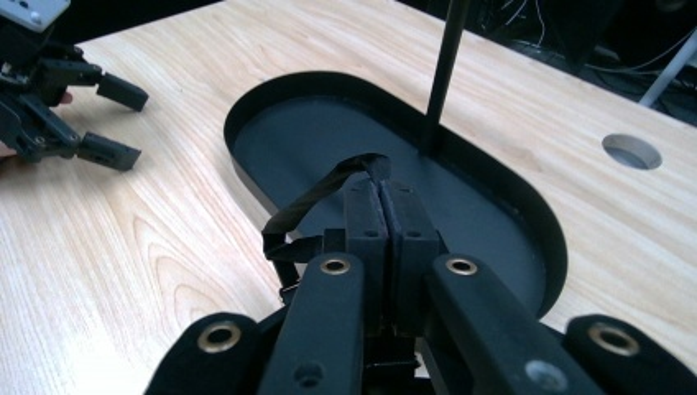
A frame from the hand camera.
Q: Let me know how far beyond the point at (628, 112) the point at (110, 55) sits along the viewing direction. (Unit: mm) Roughly is fine.
A: Approx. 63mm.
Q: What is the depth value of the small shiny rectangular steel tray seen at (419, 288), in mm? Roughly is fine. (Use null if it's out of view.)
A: null
Q: Find the black oval metal tray and give the pixel. (Use null if it's out of view.)
A: (247, 176)
